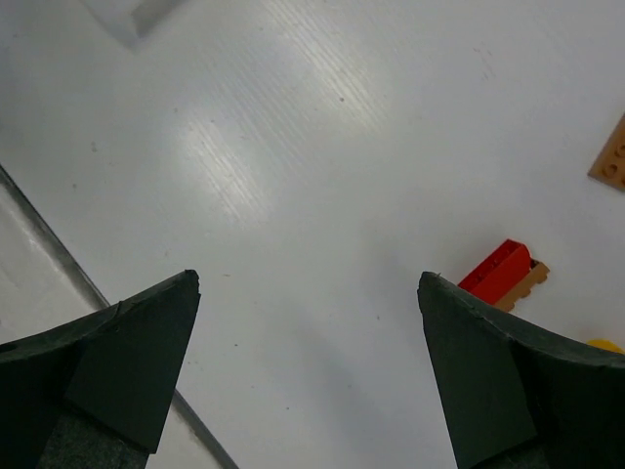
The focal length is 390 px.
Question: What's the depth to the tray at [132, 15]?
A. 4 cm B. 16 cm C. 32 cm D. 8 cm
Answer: C

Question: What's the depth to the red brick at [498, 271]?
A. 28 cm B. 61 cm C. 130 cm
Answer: A

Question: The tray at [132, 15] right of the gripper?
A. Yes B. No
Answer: B

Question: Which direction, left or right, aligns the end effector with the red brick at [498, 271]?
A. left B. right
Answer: B

